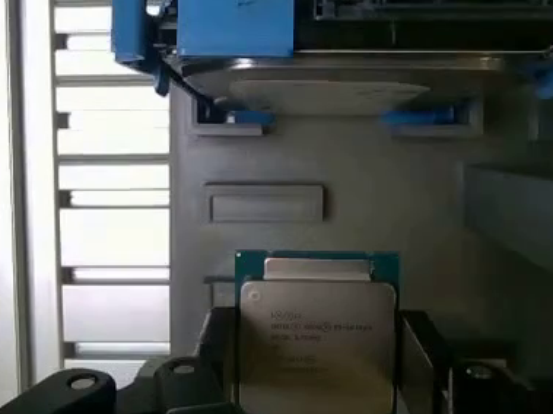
point (196, 391) vs the cpu @ (317, 346) farther = the cpu @ (317, 346)
point (499, 50) range from camera = 0.129 m
range point (531, 146) to the cpu @ (317, 346) = 0.182 m
distance from point (156, 158) to point (156, 28) = 0.164 m
